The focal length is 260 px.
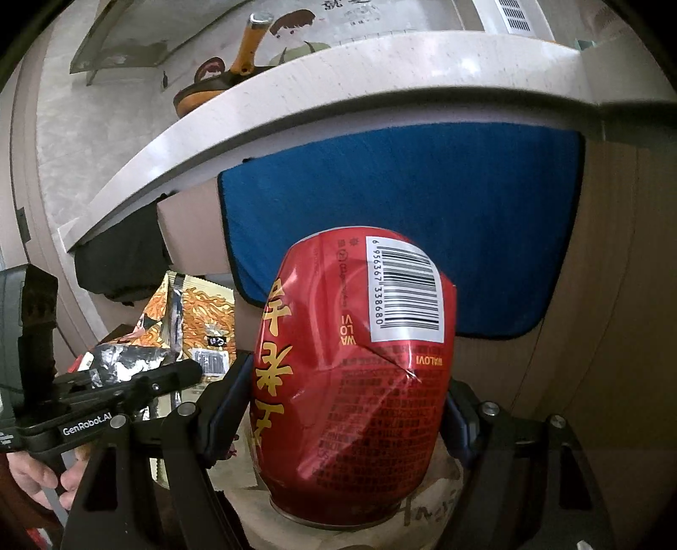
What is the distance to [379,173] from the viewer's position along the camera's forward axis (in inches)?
8.14

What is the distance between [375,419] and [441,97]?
22.3 cm

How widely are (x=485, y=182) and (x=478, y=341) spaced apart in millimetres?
174

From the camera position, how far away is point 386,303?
0.084 meters

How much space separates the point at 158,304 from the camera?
0.514 feet

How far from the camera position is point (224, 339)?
188 mm

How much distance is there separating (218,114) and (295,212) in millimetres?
134

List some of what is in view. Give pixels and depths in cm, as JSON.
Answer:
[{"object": "wrapper", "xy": [199, 313], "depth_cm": 18.1}, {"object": "dented red drink can", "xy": [356, 372], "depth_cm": 7.9}]

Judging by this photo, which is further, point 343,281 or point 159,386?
point 159,386

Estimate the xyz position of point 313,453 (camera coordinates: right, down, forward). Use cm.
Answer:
(-0.8, 5.4, 7.1)

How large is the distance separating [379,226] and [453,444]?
192 mm

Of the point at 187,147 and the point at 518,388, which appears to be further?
the point at 518,388

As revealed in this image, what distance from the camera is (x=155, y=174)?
0.258 metres

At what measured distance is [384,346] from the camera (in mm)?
80

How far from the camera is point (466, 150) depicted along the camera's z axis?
0.173 metres

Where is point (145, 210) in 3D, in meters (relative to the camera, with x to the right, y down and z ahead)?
(-0.311, -0.122, 0.325)

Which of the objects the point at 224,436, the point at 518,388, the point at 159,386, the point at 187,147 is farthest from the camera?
the point at 518,388

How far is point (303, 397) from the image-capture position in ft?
0.266
